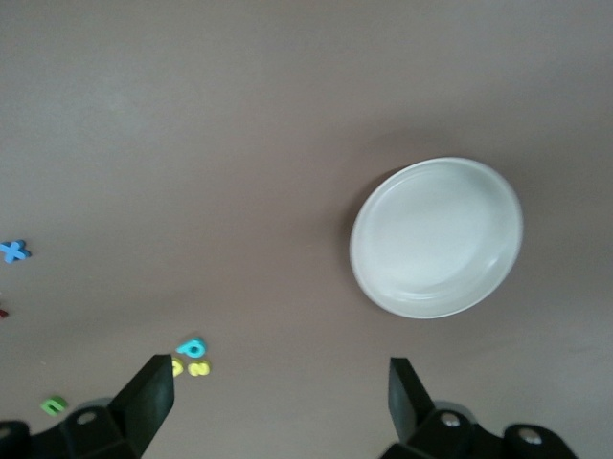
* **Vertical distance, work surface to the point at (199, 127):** 0.00 metres
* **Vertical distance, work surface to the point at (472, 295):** 0.02 metres
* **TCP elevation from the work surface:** 0.28 metres
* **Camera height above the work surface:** 0.41 metres
